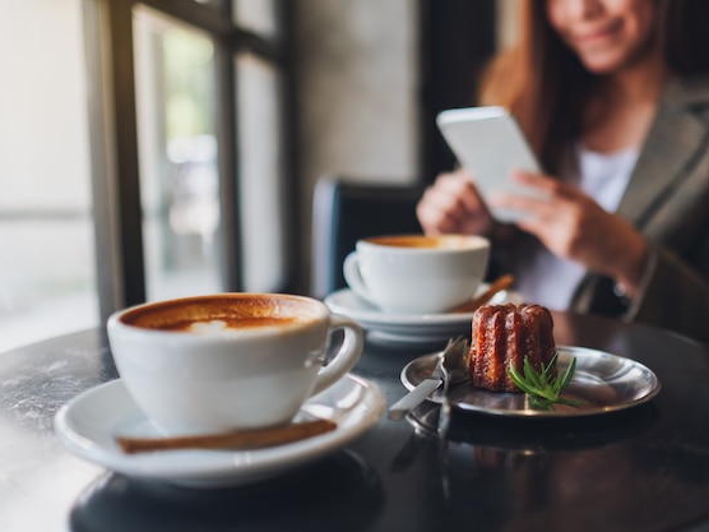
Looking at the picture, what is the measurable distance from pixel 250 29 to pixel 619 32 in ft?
3.67

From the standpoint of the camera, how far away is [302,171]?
8.28 feet

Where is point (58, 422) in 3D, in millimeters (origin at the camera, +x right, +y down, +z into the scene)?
(-162, 86, 422)

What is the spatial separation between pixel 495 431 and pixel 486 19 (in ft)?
7.89

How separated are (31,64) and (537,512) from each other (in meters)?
1.24

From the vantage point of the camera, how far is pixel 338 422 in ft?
1.44

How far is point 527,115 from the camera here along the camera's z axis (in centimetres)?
150

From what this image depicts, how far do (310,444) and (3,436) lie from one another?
22cm

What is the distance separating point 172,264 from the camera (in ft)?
6.33

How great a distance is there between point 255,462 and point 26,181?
1.16 metres

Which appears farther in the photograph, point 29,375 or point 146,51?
point 146,51

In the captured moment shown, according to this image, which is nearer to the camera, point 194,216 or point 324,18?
point 194,216

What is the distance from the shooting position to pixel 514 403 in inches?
20.5

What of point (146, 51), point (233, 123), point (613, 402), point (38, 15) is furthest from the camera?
point (233, 123)

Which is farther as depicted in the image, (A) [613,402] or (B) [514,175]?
(B) [514,175]

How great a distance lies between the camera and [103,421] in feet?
1.50

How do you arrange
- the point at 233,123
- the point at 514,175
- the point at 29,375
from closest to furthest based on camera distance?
the point at 29,375, the point at 514,175, the point at 233,123

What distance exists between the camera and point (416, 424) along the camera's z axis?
50 centimetres

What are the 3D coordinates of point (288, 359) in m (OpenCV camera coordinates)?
(-0.04, 0.05, 0.42)

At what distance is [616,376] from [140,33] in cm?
126

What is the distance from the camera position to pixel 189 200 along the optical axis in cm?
202

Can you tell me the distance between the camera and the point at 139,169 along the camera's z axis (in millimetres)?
1371

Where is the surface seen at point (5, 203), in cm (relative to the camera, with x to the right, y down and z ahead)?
(-59, -11, 132)
